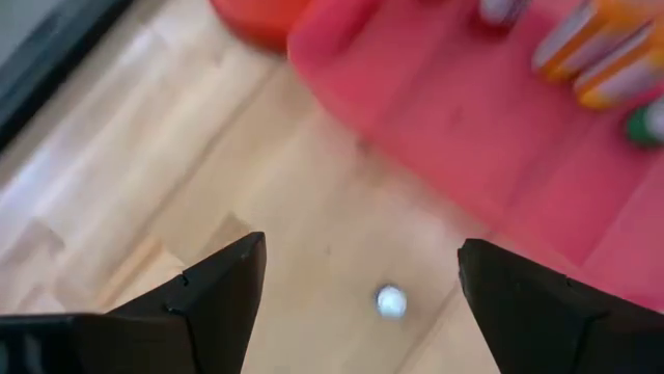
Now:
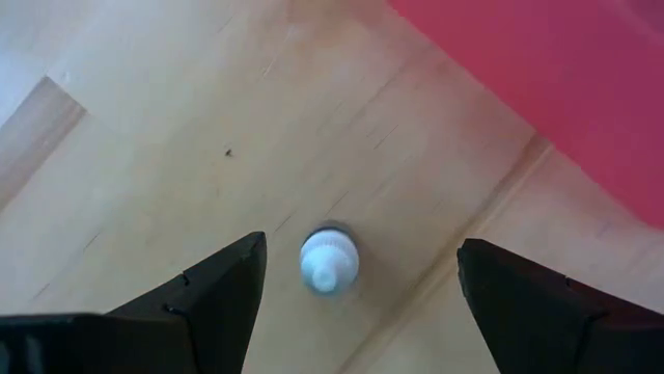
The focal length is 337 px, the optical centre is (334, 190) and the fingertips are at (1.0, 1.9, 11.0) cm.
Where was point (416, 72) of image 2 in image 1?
[421, 202]
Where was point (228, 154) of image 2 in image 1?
[328, 251]
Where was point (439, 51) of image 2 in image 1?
[431, 189]
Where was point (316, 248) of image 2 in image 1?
[386, 296]
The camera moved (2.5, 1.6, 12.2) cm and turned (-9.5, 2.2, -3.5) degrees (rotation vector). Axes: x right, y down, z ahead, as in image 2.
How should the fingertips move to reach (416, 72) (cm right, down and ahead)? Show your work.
In image 1: (421, 202)
Lens distortion: small
With the camera's turn undone = (421, 202) rotated by (9.5, -2.2, 3.5) degrees = (409, 151)
Parallax in y = 151 - 72 = 79 px
Pixels from centre = 151 - 190 = -39 px
Depth = (focal length × move down - pixels from centre × move ahead) / parallax = (337 × 1.6 - (-39) × 12.2) / 79 = (539.2 - (-475.8)) / 79 = 1015 / 79 = 12.8 cm
Right of the camera = (x - centre x) × depth / focal length = (416 - 334) × 12.8 / 337 = 3.1 cm
Down from the camera = (y - centre y) × depth / focal length = (72 - 190) × 12.8 / 337 = -4.5 cm
Offset = (right, down, depth) - fingertips = (3.1, -4.5, 12.8) - (1.0, 1.9, 11.0) = (2.1, -6.4, 1.8) cm
Between the fingers? no
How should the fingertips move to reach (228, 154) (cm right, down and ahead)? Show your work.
In image 1: (328, 251)
Lens distortion: small
With the camera's turn undone = (328, 251) rotated by (9.5, -2.2, 3.5) degrees = (313, 194)
Parallax in x = 313 - 228 = 85 px
Pixels from centre = 313 - 334 = -21 px
Depth = (focal length × move right - pixels from centre × move ahead) / parallax = (337 × 2.5 - (-21) × 12.2) / 85 = (842.5 - (-256.2)) / 85 = 1098.7 / 85 = 12.9 cm
Right of the camera = (x - centre x) × depth / focal length = (228 - 334) × 12.9 / 337 = -4.1 cm
Down from the camera = (y - centre y) × depth / focal length = (154 - 190) × 12.9 / 337 = -1.4 cm
Offset = (right, down, depth) - fingertips = (-4.1, -1.4, 12.9) - (1.0, 1.9, 11.0) = (-5.1, -3.3, 1.9) cm
Between the fingers? no
